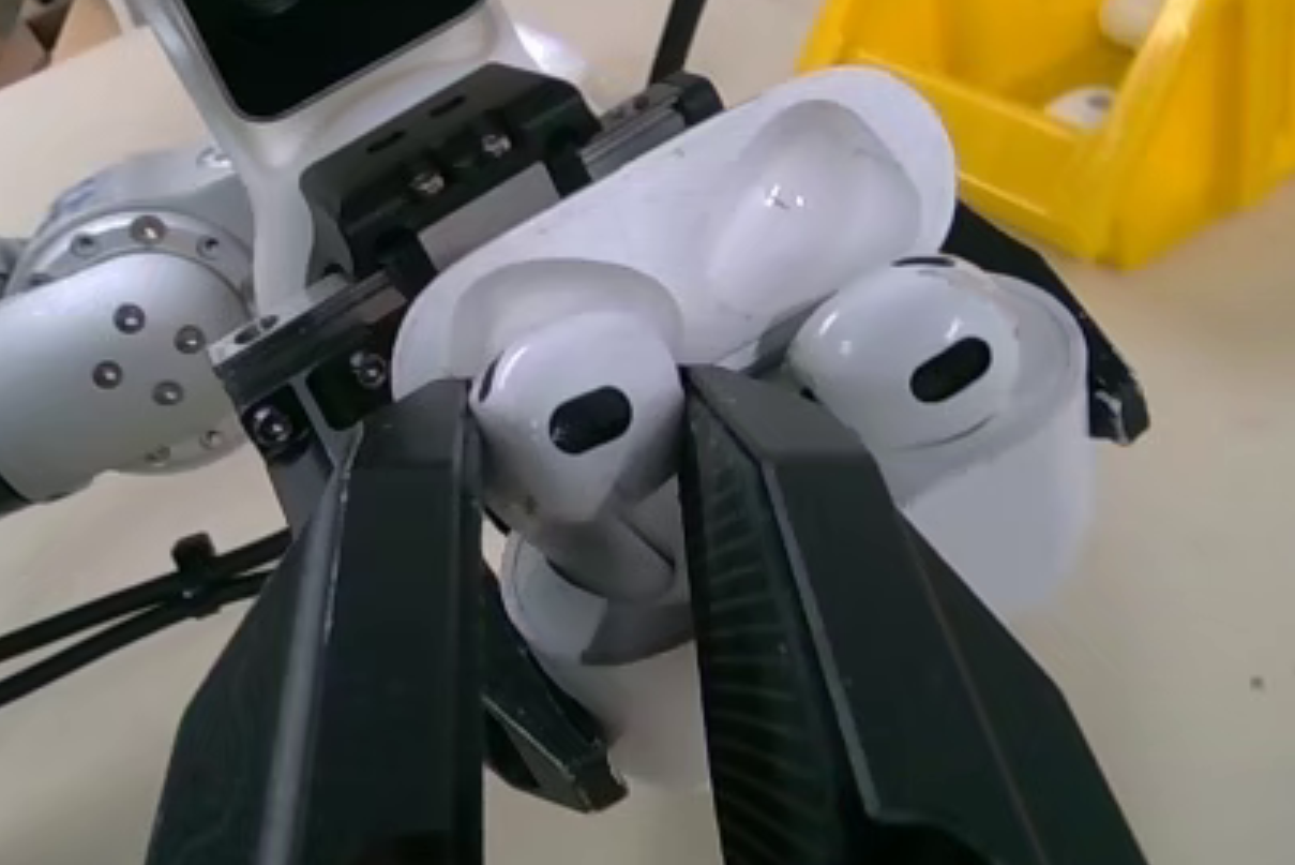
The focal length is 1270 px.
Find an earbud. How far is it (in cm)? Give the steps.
Location: (904, 348)
Edges: (865, 278), (954, 435)
Span in the image = √((954 − 865)² + (435 − 278)²) = 180 px
Actual span ≈ 1.6 cm
Depth = focal length × actual span ÷ span in the image = 1270 × 1.6 ÷ 180 = 11.3 cm
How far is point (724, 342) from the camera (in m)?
0.116
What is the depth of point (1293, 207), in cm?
36.3
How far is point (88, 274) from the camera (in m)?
0.244
